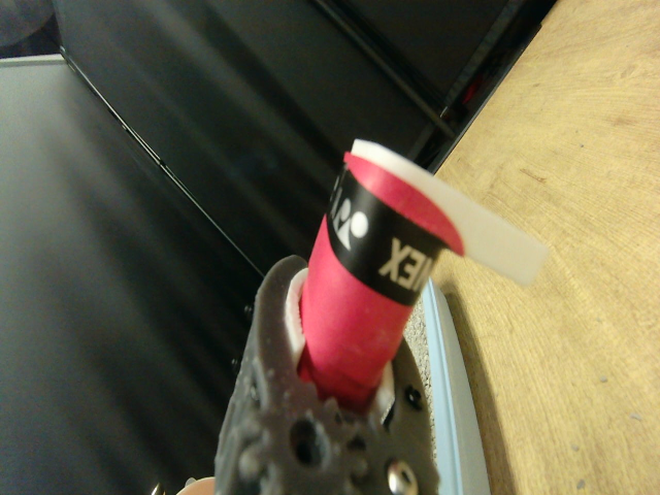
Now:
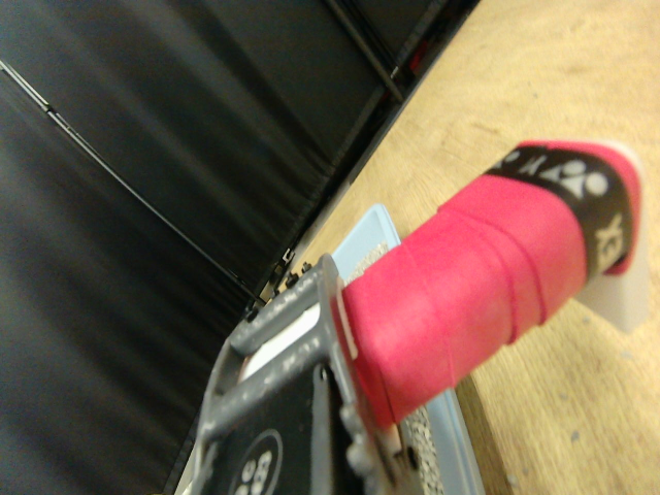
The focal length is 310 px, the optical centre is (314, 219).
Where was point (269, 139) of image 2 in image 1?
[324, 177]
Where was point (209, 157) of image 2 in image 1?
[270, 195]
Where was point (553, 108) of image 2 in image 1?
[597, 161]
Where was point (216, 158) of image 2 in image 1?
[275, 196]
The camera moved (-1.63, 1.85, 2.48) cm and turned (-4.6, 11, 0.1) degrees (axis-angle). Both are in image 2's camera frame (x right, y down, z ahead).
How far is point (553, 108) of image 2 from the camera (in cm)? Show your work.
In image 1: (597, 161)
Lens distortion: small
Without the rotation = (597, 161) rotated by (4.6, -11, -0.1) degrees = (507, 144)
Disparity in x = 507 − 553 = -46 px
Pixels from centre = 507 − 314 = 193 px
Depth = (focal length × move right − pixels from centre × move ahead) / disparity = (310 × (-1.63) − 193 × 2.48) / (-46) = (-505.3 − 478.64) / (-46) = -983.94 / (-46) = 21.4 cm
